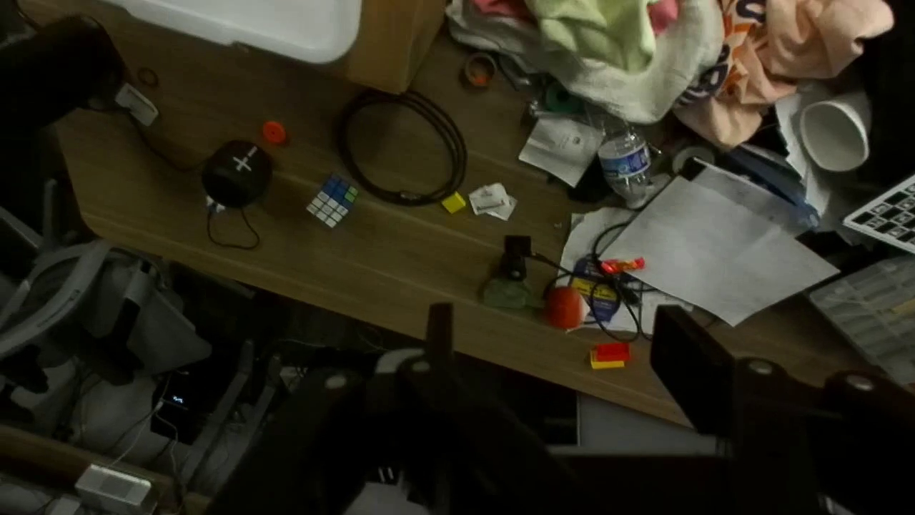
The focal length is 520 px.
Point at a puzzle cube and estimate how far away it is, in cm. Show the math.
Location: (332, 200)
Opposite edges: (319, 220), (348, 182)
Apparent span = √((348 - 319)² + (220 - 182)²) = 48 px
Real span ≈ 8.3 cm
Distance from the camera = focal length · real span / apparent span = 520 · 8.3 / 48 = 89.9 cm
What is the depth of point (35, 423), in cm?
220.2
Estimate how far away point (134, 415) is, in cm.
264.6
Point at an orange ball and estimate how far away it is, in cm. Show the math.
Location: (565, 307)
Opposite edges: (566, 330), (568, 286)
Apparent span = √((568 - 566)² + (330 - 286)²) = 44 px
Real span ≈ 8.5 cm
Distance from the camera = focal length · real span / apparent span = 520 · 8.5 / 44 = 100.5 cm
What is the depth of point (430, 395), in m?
0.109
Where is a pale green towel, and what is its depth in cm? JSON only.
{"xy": [600, 32], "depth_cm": 59.0}
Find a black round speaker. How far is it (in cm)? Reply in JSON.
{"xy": [237, 174], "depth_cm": 83.5}
